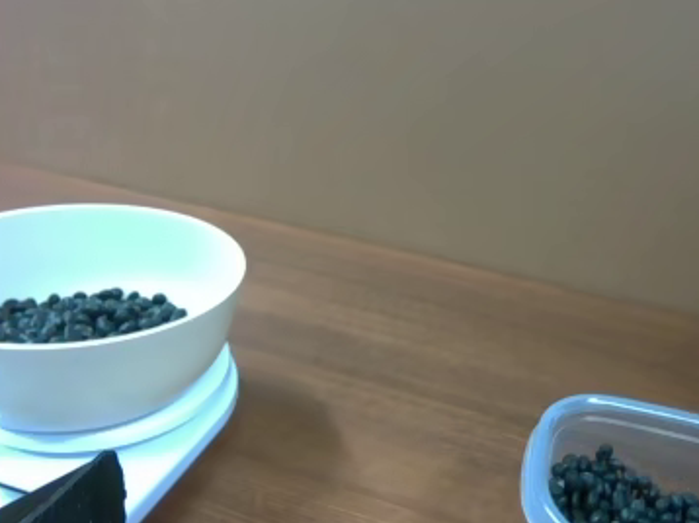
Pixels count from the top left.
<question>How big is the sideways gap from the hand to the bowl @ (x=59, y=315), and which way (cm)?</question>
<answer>left 21.2</answer>
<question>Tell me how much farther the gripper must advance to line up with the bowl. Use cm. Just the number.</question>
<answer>23.8</answer>
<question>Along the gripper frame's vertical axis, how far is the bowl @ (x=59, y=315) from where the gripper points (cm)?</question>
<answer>down 10.2</answer>
